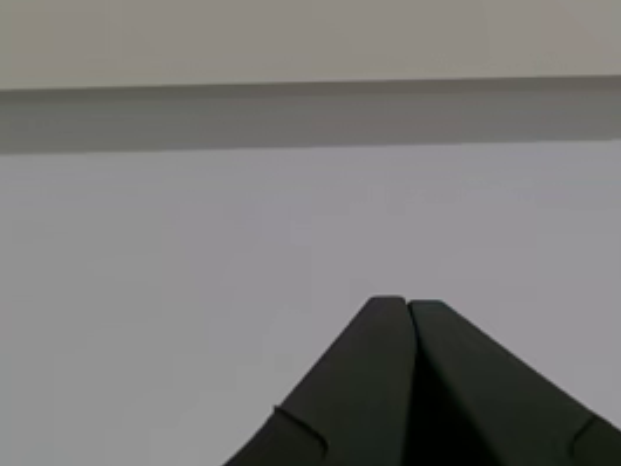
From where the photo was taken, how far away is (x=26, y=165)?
18.49 inches

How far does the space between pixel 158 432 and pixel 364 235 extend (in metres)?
0.167

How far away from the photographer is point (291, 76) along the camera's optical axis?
0.416 meters

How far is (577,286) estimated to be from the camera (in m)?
0.499

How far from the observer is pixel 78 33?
40.7 centimetres

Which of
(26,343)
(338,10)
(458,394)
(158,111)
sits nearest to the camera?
(458,394)

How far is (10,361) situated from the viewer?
51.3cm

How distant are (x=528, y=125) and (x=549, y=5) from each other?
0.077 meters

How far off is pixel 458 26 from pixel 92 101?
0.608ft

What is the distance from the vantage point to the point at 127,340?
1.670ft

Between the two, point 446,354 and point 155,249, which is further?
point 155,249

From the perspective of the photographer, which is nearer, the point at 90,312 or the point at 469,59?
the point at 469,59

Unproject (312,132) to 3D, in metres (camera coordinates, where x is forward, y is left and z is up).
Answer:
(0.464, -0.001, 0.052)

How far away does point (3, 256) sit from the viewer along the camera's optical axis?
1.604 ft

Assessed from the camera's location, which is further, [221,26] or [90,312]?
[90,312]

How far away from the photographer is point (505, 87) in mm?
457

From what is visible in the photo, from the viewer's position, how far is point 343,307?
50.3cm

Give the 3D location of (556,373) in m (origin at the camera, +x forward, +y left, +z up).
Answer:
(0.519, -0.139, -0.079)

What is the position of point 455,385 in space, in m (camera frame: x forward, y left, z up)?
(0.081, -0.013, -0.013)

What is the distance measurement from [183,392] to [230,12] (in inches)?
8.84

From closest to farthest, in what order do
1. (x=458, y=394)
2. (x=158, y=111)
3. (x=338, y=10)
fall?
(x=458, y=394), (x=338, y=10), (x=158, y=111)

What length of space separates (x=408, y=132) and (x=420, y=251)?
0.067m

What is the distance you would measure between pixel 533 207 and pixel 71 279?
24.9cm
